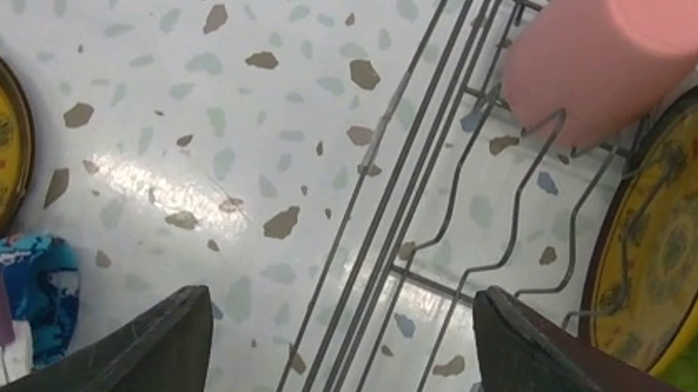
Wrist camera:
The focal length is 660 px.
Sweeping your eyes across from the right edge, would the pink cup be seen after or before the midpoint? before
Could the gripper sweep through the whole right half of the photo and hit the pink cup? yes
